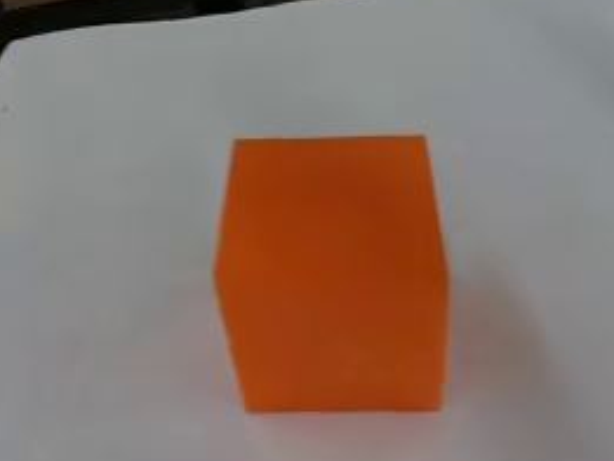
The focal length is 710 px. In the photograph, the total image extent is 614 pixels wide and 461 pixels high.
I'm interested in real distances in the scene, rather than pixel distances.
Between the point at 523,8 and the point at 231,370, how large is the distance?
38.0cm

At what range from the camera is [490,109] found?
0.46m

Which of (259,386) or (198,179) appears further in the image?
(198,179)

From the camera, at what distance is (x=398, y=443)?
0.29m

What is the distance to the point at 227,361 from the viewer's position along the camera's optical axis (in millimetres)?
328

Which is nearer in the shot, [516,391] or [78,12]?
[516,391]

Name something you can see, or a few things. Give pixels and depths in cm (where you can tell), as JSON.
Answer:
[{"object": "orange cube", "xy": [330, 274]}, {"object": "white sheet", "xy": [556, 109], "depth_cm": 44.8}]

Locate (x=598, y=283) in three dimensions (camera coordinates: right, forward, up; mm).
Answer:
(140, 342, -25)

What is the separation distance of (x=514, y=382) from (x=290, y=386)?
96mm

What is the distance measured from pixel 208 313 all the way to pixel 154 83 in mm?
224

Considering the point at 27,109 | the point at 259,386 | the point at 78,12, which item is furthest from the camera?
the point at 78,12

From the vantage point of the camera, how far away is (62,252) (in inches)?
15.47

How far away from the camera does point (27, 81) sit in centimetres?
52.8

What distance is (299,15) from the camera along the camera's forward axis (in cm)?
56.7

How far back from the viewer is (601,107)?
1.463 ft

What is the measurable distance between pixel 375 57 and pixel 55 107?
0.23 metres

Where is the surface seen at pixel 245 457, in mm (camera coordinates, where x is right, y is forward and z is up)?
(-25, 293, -92)

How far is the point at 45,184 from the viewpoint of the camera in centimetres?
43.8
